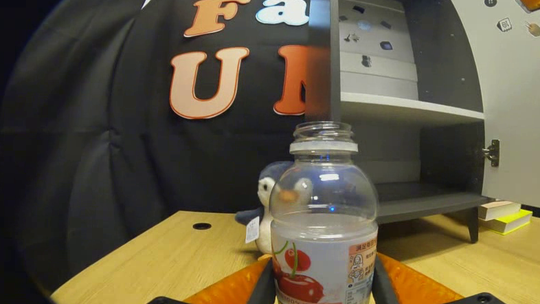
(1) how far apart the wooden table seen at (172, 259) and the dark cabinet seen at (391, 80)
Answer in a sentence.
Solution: Taking depth into account, the wooden table seen at (172, 259) and the dark cabinet seen at (391, 80) are 78.0 centimeters apart.
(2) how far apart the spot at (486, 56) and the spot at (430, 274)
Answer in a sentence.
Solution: Taking depth into account, the spot at (486, 56) and the spot at (430, 274) are 51.9 centimeters apart.
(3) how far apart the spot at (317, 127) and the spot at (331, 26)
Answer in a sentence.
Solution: Taking depth into account, the spot at (317, 127) and the spot at (331, 26) are 28.4 centimeters apart.
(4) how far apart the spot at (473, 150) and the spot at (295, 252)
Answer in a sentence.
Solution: Taking depth into account, the spot at (473, 150) and the spot at (295, 252) are 47.6 centimeters apart.
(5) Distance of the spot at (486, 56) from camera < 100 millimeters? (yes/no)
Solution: No
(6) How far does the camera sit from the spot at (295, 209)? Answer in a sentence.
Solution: The estimated depth of the spot at (295, 209) from the camera is 10.4 centimeters.
